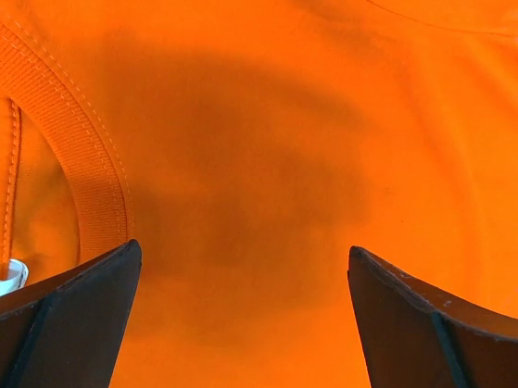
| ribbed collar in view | true |
